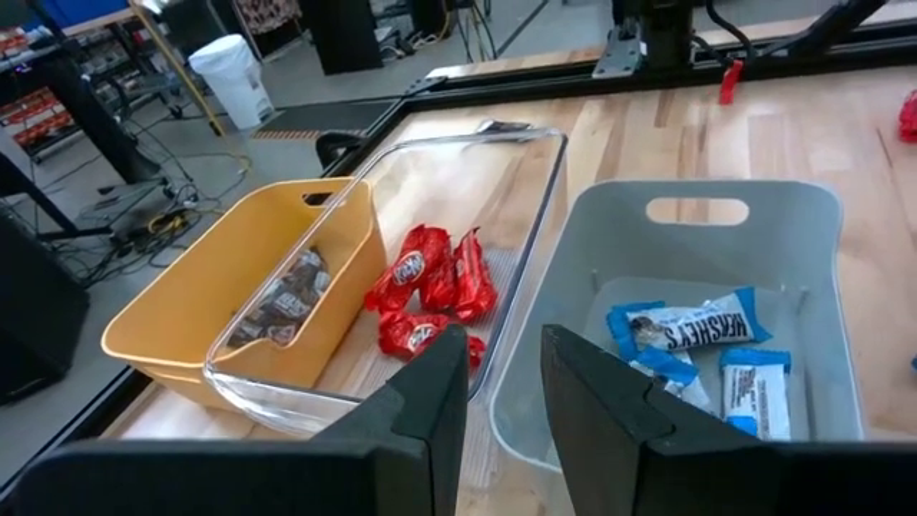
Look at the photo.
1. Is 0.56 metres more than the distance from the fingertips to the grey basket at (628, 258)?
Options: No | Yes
Yes
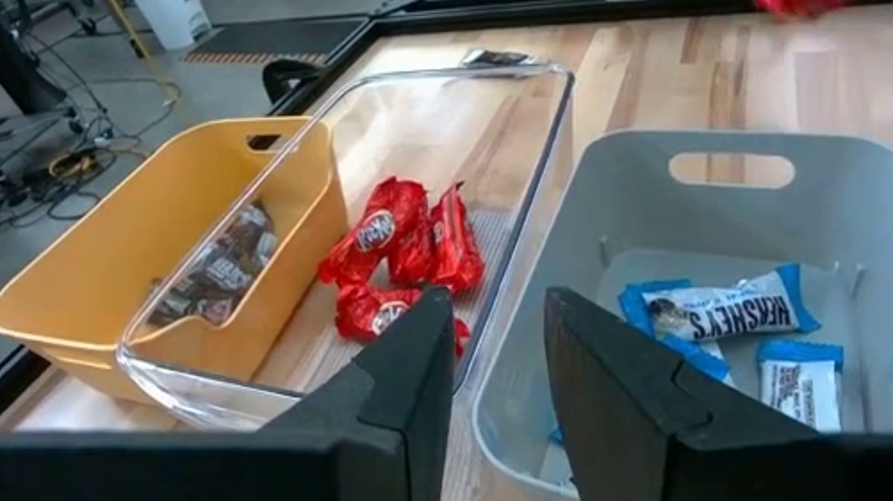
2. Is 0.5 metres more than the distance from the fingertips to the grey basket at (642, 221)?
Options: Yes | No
Yes
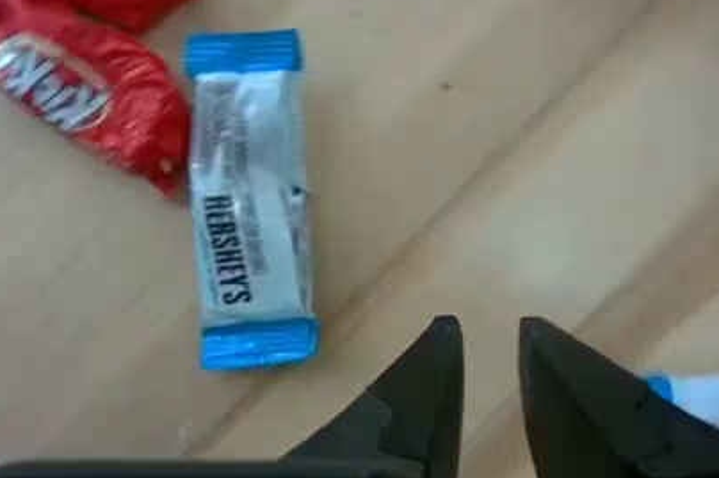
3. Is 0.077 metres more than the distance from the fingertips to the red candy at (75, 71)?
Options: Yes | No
No
